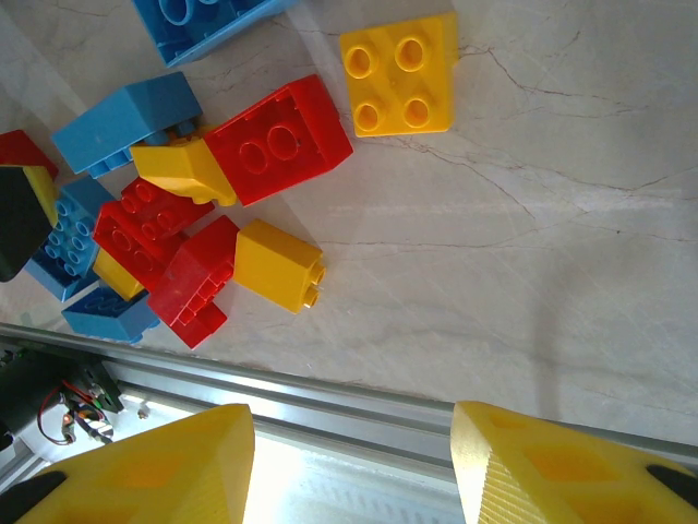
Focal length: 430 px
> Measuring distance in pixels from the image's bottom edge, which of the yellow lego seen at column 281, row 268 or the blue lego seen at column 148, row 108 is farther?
The blue lego
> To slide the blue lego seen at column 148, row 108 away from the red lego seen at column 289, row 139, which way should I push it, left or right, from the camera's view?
Left
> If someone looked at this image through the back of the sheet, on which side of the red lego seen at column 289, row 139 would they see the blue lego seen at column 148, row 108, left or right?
Right
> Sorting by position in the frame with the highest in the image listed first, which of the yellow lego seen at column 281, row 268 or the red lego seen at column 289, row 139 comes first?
The red lego
